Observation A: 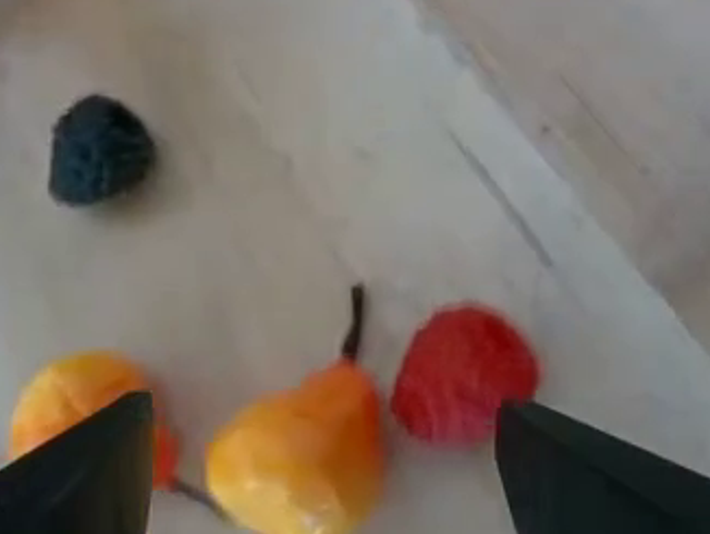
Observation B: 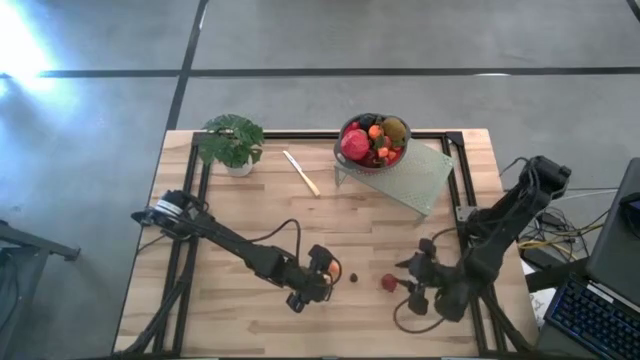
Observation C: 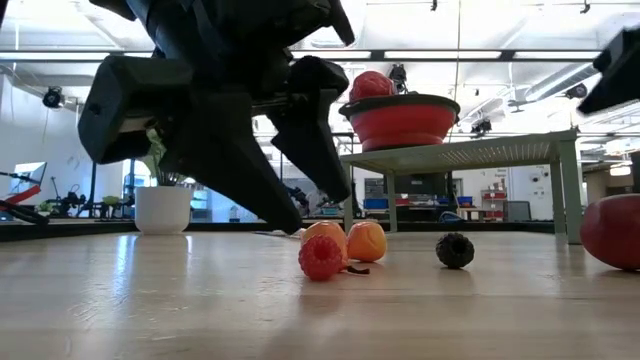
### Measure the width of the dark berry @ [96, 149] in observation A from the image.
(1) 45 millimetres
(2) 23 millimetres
(2)

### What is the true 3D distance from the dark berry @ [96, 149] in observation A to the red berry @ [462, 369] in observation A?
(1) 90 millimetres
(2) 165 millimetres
(1)

